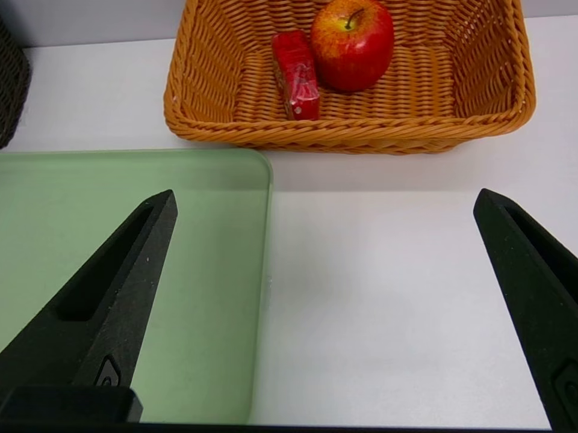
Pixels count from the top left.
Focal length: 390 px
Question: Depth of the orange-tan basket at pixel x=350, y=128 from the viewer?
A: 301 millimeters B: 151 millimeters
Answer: A

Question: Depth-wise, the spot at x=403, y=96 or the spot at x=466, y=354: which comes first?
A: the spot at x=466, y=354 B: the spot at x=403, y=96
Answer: A

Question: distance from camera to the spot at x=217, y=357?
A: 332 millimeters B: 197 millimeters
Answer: A

